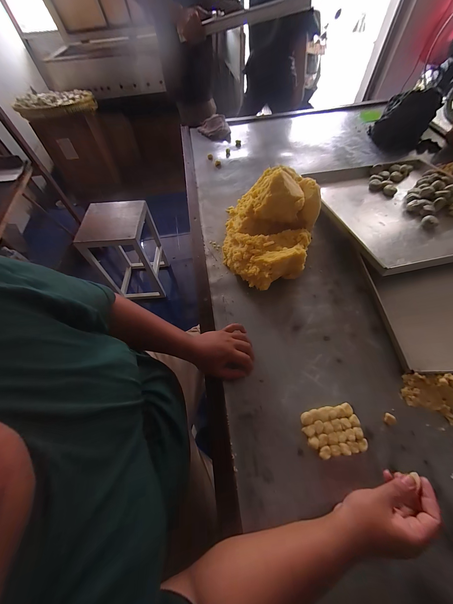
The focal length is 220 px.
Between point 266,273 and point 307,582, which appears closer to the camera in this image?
point 307,582

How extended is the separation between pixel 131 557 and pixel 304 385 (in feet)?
1.24

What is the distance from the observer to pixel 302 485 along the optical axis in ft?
1.24

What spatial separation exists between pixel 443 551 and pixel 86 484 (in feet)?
1.70

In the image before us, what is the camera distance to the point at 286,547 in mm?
298

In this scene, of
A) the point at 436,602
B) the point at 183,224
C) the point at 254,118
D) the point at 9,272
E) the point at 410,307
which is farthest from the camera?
the point at 183,224

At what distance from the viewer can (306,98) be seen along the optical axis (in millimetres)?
1970

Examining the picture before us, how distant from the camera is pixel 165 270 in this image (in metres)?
1.55

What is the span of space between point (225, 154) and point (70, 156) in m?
1.51

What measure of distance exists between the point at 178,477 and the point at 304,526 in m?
0.20

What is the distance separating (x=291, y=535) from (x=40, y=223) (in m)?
2.02

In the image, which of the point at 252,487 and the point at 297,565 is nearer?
the point at 297,565

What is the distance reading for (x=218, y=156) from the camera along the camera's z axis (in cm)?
97.7

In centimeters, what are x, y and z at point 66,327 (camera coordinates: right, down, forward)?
(-18.2, 3.0, 24.7)

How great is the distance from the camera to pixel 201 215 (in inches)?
30.92

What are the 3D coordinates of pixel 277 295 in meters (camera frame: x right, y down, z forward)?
(0.136, -0.019, 0.577)

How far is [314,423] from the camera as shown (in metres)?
0.41

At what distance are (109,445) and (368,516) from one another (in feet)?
1.15

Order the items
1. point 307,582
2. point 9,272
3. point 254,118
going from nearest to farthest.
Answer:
point 9,272 < point 307,582 < point 254,118

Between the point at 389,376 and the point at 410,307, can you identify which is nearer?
the point at 389,376

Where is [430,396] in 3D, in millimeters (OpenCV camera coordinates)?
(410, 190, 435)

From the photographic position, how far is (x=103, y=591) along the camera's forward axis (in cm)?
17.0

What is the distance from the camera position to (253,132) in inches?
43.39
